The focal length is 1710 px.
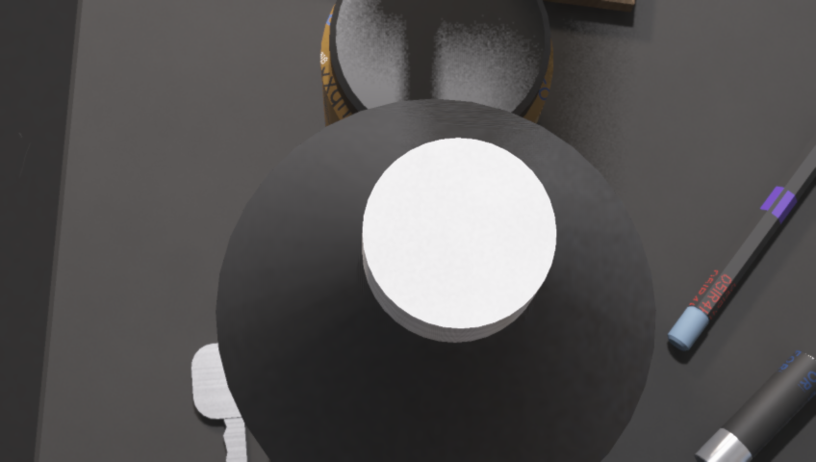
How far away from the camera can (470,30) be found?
49.0 centimetres

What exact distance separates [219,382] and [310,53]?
0.389 ft

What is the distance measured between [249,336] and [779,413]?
0.281m

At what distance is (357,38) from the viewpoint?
48.9cm

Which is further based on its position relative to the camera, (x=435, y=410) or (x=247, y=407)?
(x=247, y=407)

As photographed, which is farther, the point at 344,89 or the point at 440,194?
the point at 344,89

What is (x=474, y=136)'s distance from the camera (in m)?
0.321

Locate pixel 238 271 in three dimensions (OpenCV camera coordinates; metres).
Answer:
(-0.033, 0.008, 0.333)

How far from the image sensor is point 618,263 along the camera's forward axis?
1.070 feet

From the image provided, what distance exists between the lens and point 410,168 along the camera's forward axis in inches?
10.48

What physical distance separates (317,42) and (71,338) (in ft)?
0.432

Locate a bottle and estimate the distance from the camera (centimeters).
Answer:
(435,295), 26.2 centimeters

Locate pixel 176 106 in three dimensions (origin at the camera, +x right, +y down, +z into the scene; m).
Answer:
(-0.080, -0.043, 0.588)

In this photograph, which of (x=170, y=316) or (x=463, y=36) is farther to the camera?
(x=170, y=316)

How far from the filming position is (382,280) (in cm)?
26.2

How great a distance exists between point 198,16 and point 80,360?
126 mm

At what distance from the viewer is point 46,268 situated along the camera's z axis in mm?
1190

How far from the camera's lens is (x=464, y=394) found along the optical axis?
0.295 metres
